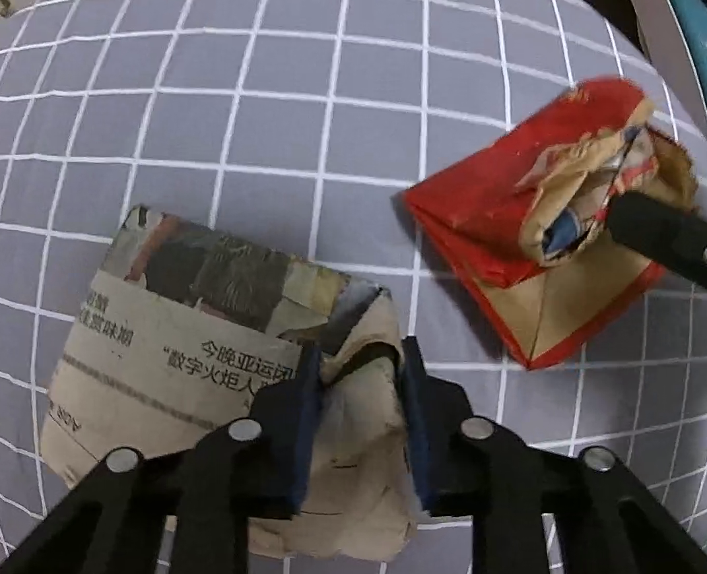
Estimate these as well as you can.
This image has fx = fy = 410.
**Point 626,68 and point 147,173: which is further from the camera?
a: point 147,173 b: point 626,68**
b: point 626,68

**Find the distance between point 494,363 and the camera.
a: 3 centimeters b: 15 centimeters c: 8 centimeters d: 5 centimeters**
b: 15 centimeters

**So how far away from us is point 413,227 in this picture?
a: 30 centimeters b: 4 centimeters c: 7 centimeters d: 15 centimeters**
d: 15 centimeters

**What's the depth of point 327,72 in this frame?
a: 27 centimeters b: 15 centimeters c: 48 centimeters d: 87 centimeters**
b: 15 centimeters

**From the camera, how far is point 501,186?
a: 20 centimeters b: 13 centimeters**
b: 13 centimeters

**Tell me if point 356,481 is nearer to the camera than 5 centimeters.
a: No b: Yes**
a: No

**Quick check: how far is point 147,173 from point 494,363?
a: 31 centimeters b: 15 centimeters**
b: 15 centimeters

